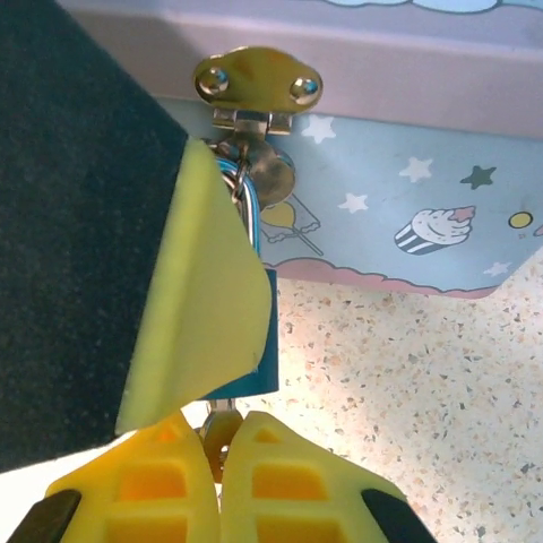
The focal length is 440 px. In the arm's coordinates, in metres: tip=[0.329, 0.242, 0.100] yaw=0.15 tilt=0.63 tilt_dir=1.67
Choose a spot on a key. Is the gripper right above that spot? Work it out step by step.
Key: pixel (217, 434)
Going straight down, the gripper lands at: (210, 398)
Error right in the picture ≈ -0.001 m
Error up in the picture ≈ 0.003 m
Picture right, in the arm's axes = (cos(yaw), sin(yaw)) = (cos(0.15), sin(0.15)) = (0.989, 0.149)
Picture up, in the arm's axes = (-sin(yaw), cos(yaw)) = (-0.149, 0.989)
Move = error right × picture right + error up × picture up = -0.001 × (0.989, 0.149) + 0.003 × (-0.149, 0.989) = (-0.001, 0.003) m
New position = tip + move = (0.329, 0.242) + (-0.001, 0.003) = (0.328, 0.245) m
Distance to move = √((-0.001)² + 0.003²) = 0.003 m
Lined up (within 0.02 m)? 0.003 < 0.02, so yes
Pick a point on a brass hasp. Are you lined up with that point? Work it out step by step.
Brass hasp: pixel (257, 83)
Going straight down, the gripper lands at: (210, 398)
Error right in the picture ≈ 0.007 m
Error up in the picture ≈ 0.069 m
Picture right, in the arm's axes = (cos(yaw), sin(yaw)) = (cos(0.15), sin(0.15)) = (0.989, 0.149)
Picture up, in the arm's axes = (-sin(yaw), cos(yaw)) = (-0.149, 0.989)
Move = error right × picture right + error up × picture up = 0.007 × (0.989, 0.149) + 0.069 × (-0.149, 0.989) = (-0.003, 0.069) m
New position = tip + move = (0.329, 0.242) + (-0.003, 0.069) = (0.326, 0.311) m
Distance to move = √((-0.003)² + 0.069²) = 0.069 m
Lined up (within 0.02 m)? 0.069 ≥ 0.02, so no
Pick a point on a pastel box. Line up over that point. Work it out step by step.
Pastel box: pixel (415, 192)
Going straight down, the gripper lands at: (210, 398)
Error right in the picture ≈ 0.050 m
Error up in the picture ≈ 0.057 m
Picture right, in the arm's axes = (cos(yaw), sin(yaw)) = (cos(0.15), sin(0.15)) = (0.989, 0.149)
Picture up, in the arm's axes = (-sin(yaw), cos(yaw)) = (-0.149, 0.989)
Move = error right × picture right + error up × picture up = 0.050 × (0.989, 0.149) + 0.057 × (-0.149, 0.989) = (0.041, 0.064) m
New position = tip + move = (0.329, 0.242) + (0.041, 0.064) = (0.370, 0.306) m
Distance to move = √(0.041² + 0.064²) = 0.076 m
Already lined up (within 0.02 m)? 0.076 ≥ 0.02, so no
